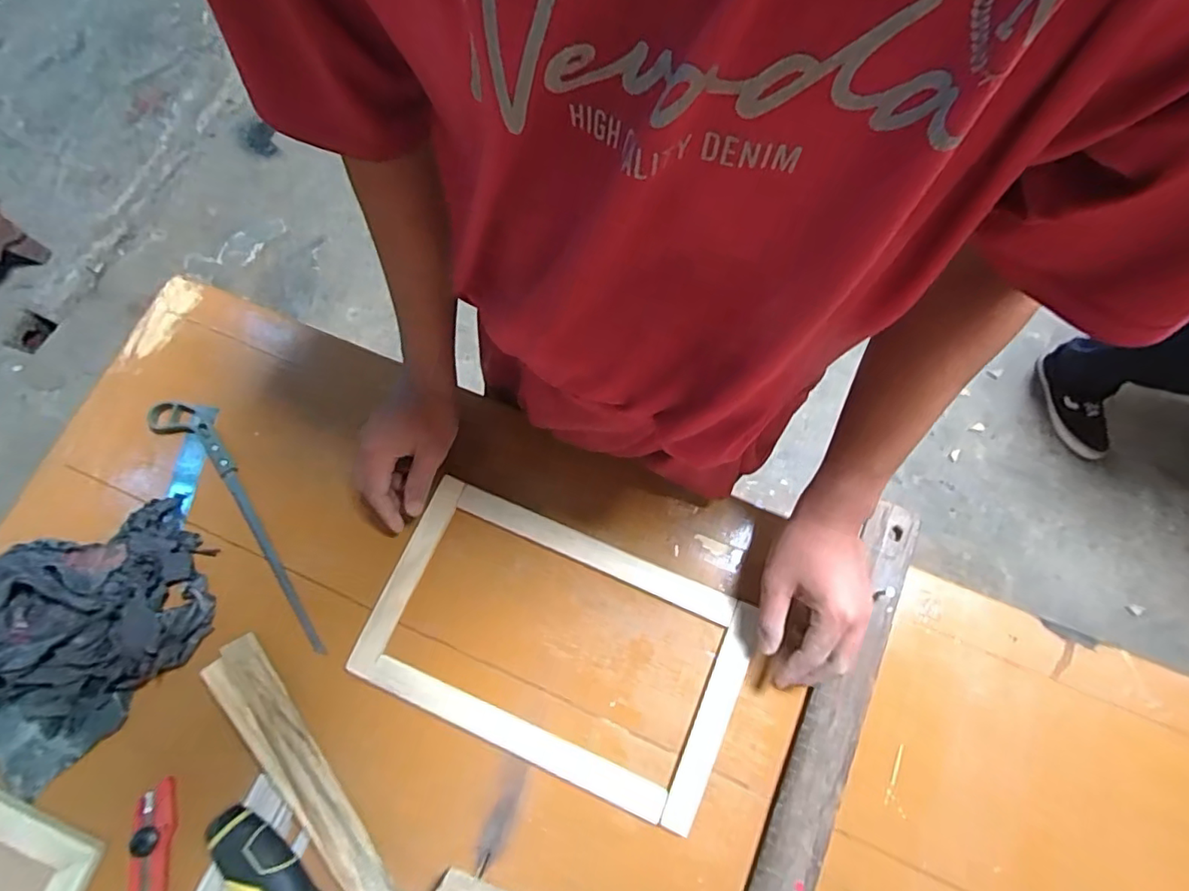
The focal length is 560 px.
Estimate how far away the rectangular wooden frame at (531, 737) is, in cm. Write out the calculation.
Edges: (394, 566), (726, 732)
True size ≈ 35.9 cm
Apparent size = √((726 − 394)² + (732 − 566)²) = 371 px
Distance = focal length × true size / apparent size = 560 × 35.9 / 371 = 54.2 cm
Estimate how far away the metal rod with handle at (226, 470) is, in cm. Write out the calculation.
Edges: (148, 412), (325, 651)
True size ≈ 31.0 cm
Apparent size = √((325 − 148)² + (651 − 412)²) = 297 px
Distance = focal length × true size / apparent size = 560 × 31.0 / 297 = 58.5 cm
